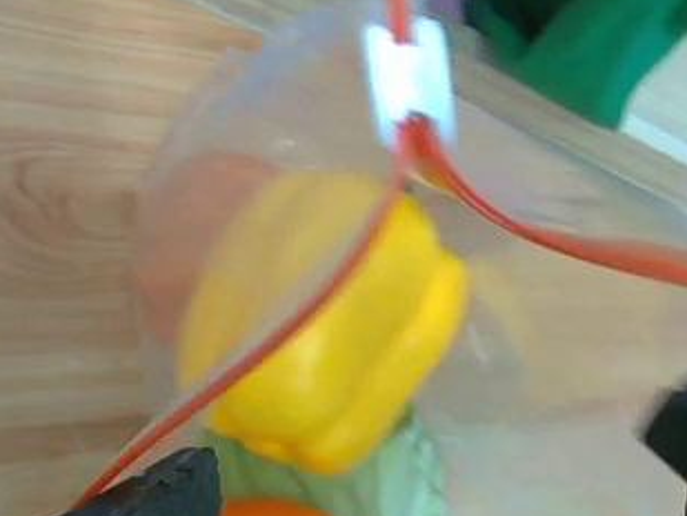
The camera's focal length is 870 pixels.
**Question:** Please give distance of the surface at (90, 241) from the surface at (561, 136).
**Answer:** 257 mm

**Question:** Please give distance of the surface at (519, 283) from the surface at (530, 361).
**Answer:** 44 mm

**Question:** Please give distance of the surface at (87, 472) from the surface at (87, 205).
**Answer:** 108 mm

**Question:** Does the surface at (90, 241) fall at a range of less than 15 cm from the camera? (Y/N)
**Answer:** N

